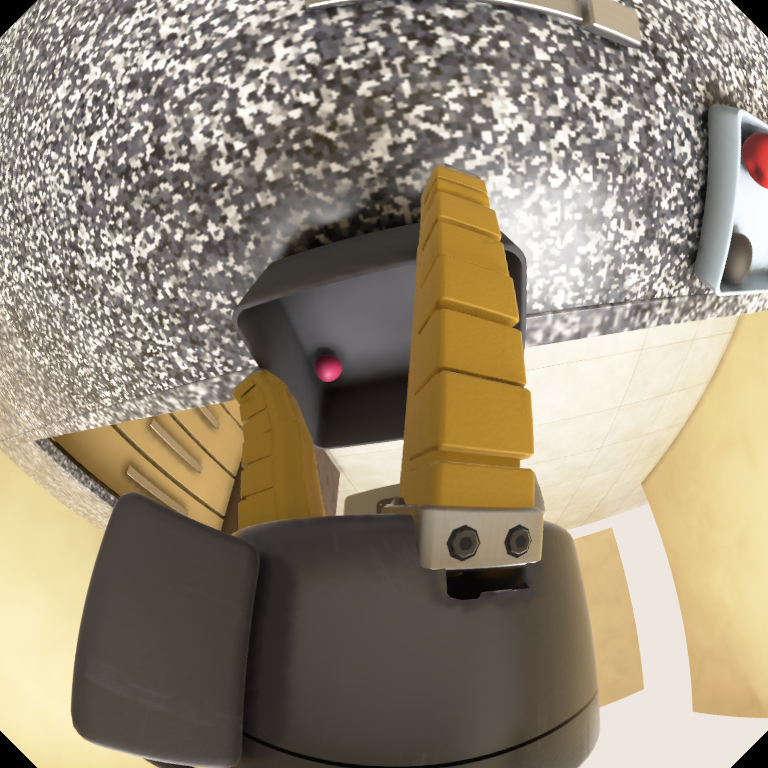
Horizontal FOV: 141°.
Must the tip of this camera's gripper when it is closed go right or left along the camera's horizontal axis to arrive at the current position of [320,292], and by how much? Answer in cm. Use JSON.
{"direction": "left", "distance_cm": 4.2}

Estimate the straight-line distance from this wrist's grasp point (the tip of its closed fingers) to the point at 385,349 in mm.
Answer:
65

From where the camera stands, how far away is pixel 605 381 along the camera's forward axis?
147.1 cm

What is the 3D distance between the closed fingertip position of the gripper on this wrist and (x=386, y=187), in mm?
83

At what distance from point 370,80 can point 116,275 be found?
0.701 feet

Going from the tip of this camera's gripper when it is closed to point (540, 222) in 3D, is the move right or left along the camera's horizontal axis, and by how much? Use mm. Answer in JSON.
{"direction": "right", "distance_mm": 86}

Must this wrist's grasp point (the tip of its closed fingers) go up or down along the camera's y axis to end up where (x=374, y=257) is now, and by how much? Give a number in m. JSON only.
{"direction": "up", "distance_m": 0.033}

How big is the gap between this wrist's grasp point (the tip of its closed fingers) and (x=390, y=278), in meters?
0.051

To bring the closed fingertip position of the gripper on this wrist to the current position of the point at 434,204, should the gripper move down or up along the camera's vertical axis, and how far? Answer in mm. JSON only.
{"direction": "up", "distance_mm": 25}

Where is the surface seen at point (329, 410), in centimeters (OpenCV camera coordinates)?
(-3.8, 1.9, 21.7)

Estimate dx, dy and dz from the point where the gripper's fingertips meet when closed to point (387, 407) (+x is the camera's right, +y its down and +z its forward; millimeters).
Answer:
(-2, 34, 67)

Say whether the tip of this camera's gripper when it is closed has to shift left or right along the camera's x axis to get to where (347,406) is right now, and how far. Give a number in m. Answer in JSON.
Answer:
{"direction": "left", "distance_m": 0.030}

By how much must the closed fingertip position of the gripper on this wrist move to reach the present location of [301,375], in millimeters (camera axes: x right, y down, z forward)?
(-56, 13, 51)

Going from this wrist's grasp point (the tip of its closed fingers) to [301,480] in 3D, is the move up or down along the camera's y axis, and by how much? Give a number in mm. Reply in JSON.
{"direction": "down", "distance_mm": 49}

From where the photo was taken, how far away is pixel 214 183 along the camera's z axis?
131 millimetres

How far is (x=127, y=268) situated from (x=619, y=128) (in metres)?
0.331

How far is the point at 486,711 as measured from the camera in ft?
0.066

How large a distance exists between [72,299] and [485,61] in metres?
0.345

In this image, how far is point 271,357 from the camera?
0.157m

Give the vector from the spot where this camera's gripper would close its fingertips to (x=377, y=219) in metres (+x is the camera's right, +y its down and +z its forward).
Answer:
(-0.008, -0.070, 0.013)
